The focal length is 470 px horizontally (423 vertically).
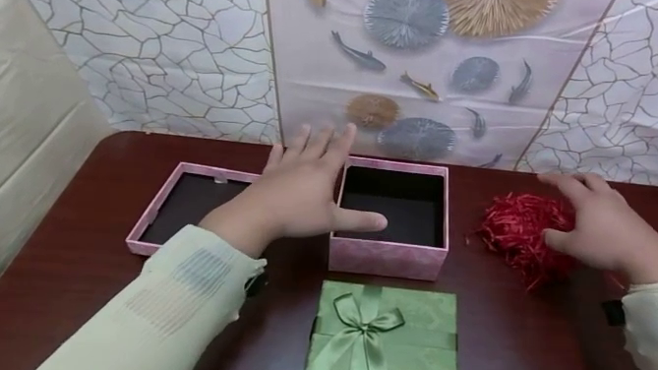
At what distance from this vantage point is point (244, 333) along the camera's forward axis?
628 mm

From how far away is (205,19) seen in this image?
587 millimetres

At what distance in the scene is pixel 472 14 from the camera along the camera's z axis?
20.18 inches

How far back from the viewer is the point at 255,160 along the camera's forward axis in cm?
77.9

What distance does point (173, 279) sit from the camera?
43.7 cm

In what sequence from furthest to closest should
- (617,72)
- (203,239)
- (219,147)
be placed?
(219,147) → (617,72) → (203,239)

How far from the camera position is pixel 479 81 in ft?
1.98

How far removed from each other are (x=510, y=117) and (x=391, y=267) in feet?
0.96

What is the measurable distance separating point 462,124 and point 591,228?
0.867 ft

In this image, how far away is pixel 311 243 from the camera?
695mm

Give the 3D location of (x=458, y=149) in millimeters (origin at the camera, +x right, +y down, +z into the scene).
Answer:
(210, -62, 751)

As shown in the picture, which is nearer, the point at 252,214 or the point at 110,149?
the point at 252,214

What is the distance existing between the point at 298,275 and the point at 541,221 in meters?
0.34

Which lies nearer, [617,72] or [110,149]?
[617,72]

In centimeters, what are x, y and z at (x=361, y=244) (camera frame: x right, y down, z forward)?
(4.1, 8.0, 59.5)

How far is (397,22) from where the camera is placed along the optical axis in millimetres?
542

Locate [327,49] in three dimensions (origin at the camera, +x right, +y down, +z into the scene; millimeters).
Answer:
(-3, -191, 599)

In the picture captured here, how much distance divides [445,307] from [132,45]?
0.53 meters

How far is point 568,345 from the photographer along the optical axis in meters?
0.59

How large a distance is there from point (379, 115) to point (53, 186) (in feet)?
1.51

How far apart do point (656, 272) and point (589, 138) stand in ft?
0.98

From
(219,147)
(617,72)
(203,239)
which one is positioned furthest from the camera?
(219,147)
